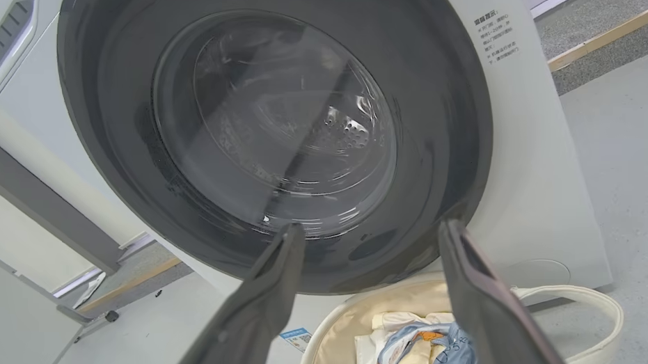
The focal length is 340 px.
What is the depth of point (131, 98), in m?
0.39
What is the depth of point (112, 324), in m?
1.59
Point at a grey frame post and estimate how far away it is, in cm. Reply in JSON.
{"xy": [22, 182], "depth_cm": 157.8}
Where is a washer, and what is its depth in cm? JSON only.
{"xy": [301, 75], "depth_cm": 39.5}
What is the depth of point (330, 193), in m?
0.49
